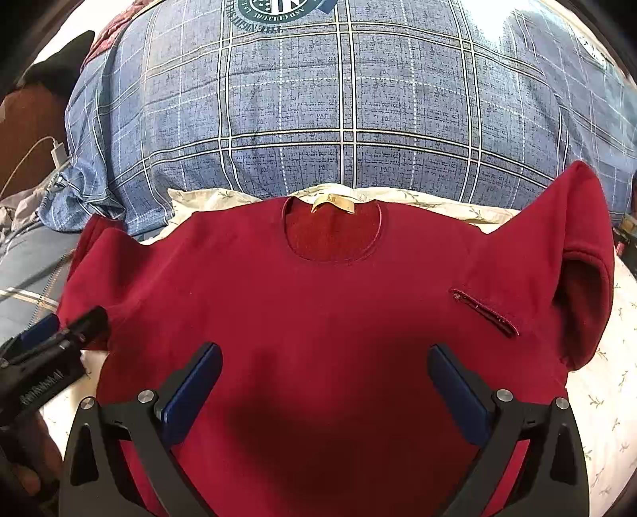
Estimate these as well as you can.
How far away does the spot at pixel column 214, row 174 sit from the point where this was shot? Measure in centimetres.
27.9 centimetres
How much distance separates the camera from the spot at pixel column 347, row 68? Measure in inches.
8.3 inches
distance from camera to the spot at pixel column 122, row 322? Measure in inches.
5.6 inches
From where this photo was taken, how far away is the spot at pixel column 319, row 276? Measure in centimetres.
17.5 centimetres
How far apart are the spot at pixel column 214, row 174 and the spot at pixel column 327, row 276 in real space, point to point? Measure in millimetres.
219 millimetres
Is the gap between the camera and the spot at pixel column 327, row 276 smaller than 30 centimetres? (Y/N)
Y
